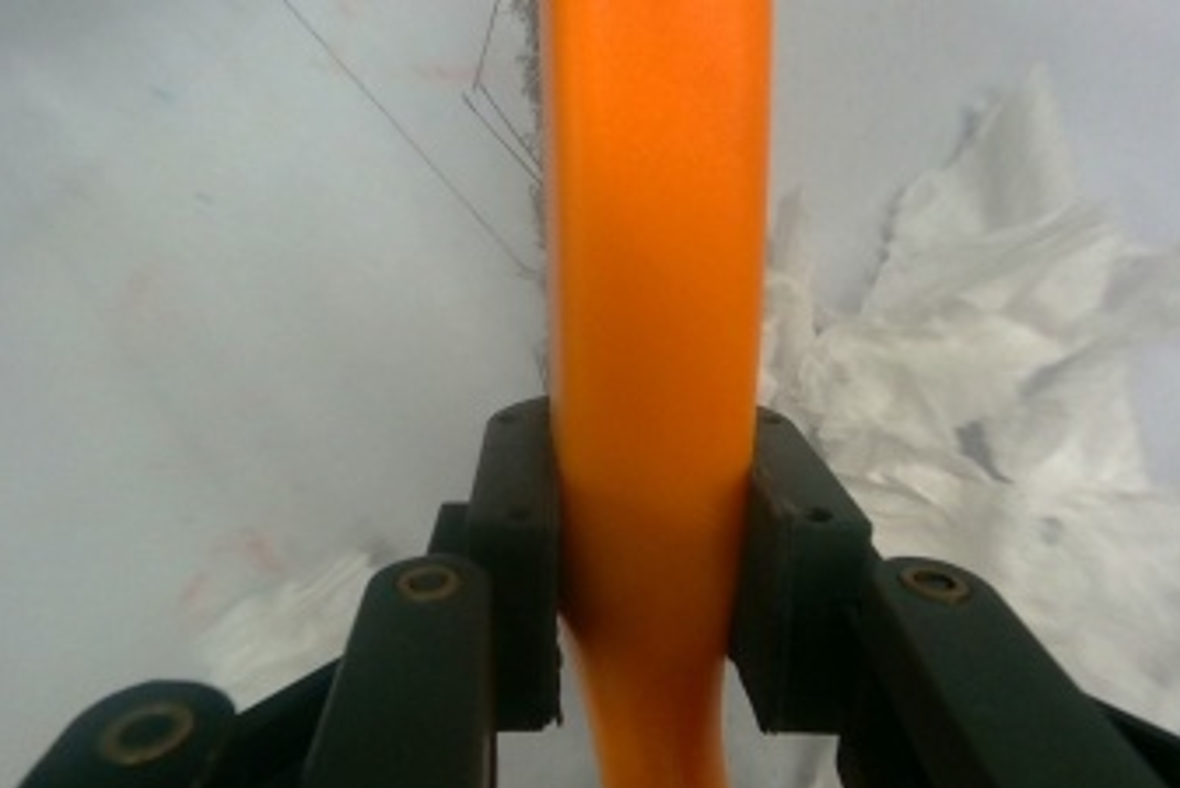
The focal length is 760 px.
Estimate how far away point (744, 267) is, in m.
0.079
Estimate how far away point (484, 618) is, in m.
0.066
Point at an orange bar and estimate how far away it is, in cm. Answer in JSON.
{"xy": [656, 61], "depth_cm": 7.2}
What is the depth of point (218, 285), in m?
0.194
